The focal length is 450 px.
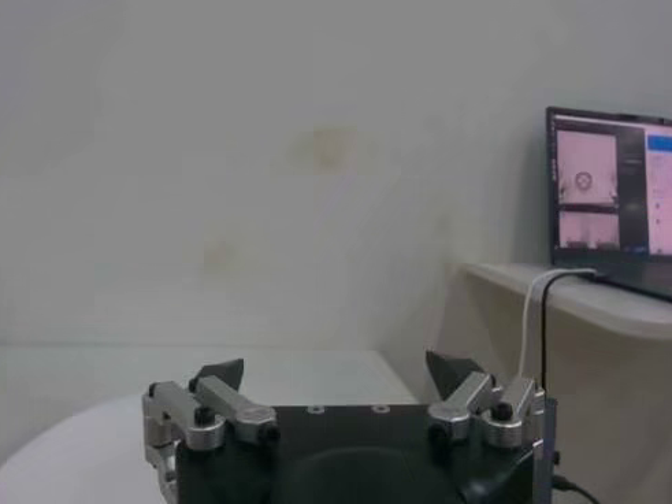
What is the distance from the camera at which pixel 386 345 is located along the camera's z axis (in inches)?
29.79

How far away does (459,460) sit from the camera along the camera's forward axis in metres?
0.139

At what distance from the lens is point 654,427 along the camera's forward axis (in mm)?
851

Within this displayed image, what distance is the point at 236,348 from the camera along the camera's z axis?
696 millimetres

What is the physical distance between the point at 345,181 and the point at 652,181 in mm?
508

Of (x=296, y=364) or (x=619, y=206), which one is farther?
(x=619, y=206)

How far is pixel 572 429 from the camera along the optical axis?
82.1cm

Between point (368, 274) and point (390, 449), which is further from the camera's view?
point (368, 274)

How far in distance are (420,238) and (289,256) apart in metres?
0.217

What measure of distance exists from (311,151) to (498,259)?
0.364m

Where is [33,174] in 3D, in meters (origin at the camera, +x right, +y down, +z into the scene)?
(-0.434, -0.111, 0.625)

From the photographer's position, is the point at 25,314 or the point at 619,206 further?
the point at 619,206

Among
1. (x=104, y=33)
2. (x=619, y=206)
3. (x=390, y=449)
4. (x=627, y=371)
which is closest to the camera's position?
(x=390, y=449)

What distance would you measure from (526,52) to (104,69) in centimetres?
64.9

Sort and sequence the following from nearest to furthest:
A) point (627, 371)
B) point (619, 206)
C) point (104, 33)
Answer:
point (104, 33) → point (619, 206) → point (627, 371)

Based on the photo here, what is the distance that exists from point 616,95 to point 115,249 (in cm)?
85.8

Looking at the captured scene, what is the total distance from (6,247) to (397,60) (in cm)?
64.5

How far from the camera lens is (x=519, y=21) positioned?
73.5 cm

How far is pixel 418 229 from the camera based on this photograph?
2.439 feet

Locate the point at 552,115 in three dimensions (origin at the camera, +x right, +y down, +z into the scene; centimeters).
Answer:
(34.5, -21.7, 73.6)

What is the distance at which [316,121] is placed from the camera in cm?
69.1

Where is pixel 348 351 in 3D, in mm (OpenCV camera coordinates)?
(19, 159, 722)

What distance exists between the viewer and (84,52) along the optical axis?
24.32 inches
